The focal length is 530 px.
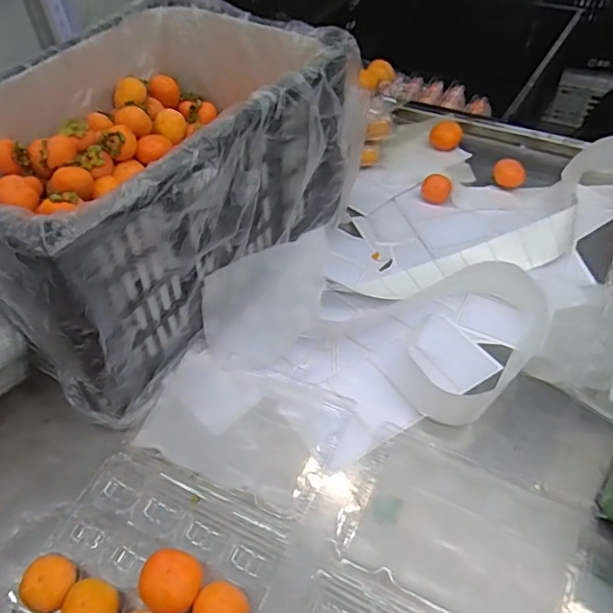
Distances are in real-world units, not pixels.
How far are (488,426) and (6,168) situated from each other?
687 mm

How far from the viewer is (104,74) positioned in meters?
0.785

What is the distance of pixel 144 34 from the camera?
815 mm

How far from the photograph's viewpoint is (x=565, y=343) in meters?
0.719

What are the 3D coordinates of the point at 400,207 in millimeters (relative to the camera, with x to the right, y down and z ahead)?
(153, -163, 912)

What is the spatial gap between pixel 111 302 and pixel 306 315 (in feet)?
0.740

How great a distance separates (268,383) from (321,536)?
0.197m

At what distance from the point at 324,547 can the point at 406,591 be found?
8.5 centimetres

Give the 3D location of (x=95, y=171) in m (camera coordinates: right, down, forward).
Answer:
(-0.283, -0.180, 0.694)

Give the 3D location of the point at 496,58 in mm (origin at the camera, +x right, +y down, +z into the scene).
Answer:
(491, -648, 1486)

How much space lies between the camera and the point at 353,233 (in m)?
0.883

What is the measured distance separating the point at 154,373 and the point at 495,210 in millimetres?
599

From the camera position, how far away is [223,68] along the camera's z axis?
33.09 inches

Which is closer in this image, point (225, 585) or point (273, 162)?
point (225, 585)

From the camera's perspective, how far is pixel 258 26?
758mm

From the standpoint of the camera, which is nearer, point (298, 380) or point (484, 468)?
point (484, 468)

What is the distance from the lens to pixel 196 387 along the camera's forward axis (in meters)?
0.652

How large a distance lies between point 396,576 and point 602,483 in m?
0.250

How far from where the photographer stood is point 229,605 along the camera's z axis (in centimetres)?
46.6

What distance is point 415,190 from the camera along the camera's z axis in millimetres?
931

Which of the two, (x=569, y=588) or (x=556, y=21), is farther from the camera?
(x=556, y=21)

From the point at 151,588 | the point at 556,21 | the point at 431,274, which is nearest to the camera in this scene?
the point at 151,588

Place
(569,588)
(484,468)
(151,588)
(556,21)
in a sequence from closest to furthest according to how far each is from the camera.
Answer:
(151,588) → (569,588) → (484,468) → (556,21)
